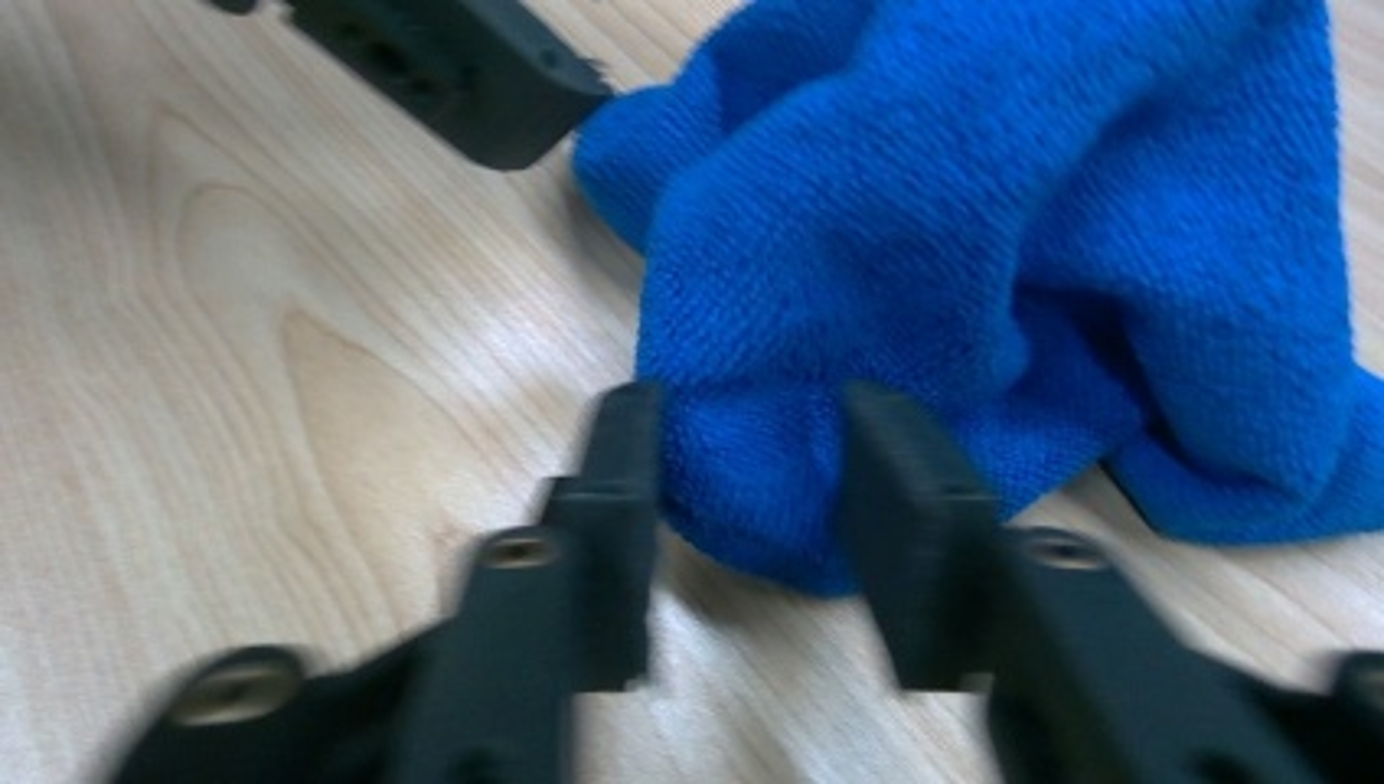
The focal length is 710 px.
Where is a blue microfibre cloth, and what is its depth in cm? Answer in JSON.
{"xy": [974, 204], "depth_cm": 9.5}
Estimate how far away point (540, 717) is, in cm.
4.8
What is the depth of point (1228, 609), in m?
0.131
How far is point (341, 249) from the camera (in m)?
0.148
